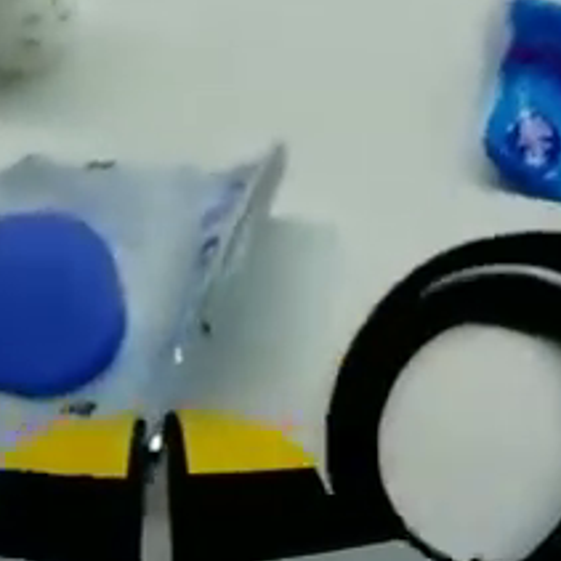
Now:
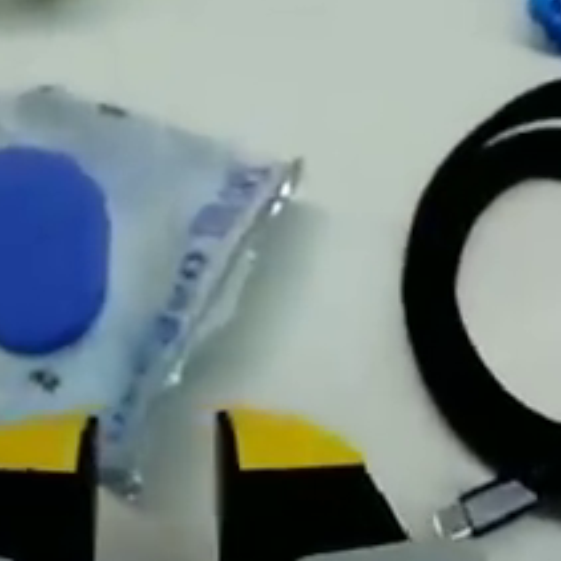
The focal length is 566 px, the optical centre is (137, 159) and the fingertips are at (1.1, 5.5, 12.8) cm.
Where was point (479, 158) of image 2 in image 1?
[415, 304]
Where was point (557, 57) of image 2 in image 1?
[507, 194]
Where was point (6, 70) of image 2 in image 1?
out of view
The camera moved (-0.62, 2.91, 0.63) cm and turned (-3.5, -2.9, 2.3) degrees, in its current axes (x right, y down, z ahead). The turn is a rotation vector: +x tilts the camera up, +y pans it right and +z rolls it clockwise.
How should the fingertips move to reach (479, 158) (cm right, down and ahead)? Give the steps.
Same point in image 1: (415, 304)
Lens distortion: too large to triangulate
Depth ≈ 13.5 cm
Right of the camera ≈ 9.4 cm
Down from the camera ≈ 0.0 cm
From the fingertips = (right, down, depth) - fingertips = (9.4, 0.0, 13.5) - (1.1, 5.5, 12.8) = (8.3, -5.5, 0.7) cm
If I closed now, would that point be between the fingertips? no
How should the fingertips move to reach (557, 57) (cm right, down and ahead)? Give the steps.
Same point in image 1: (507, 194)
Lens distortion: too large to triangulate
Depth ≈ 14.4 cm
Right of the camera ≈ 13.6 cm
Down from the camera ≈ -3.3 cm
From the fingertips = (right, down, depth) - fingertips = (13.6, -3.3, 14.4) - (1.1, 5.5, 12.8) = (12.5, -8.8, 1.6) cm
If I closed now, would that point be between the fingertips? no
